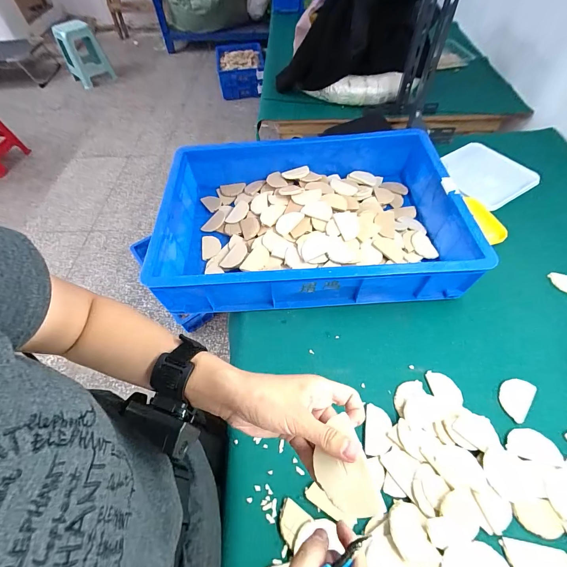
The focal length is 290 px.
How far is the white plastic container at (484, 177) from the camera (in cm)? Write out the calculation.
Endpoints: (444, 155), (520, 195)
True span ~ 22.9 cm
Span in the image = sqrt((520 - 444)**2 + (195 - 155)**2) = 86 px
Depth = focal length * true span / span in the image = 290 * 22.9 / 86 = 77.2 cm
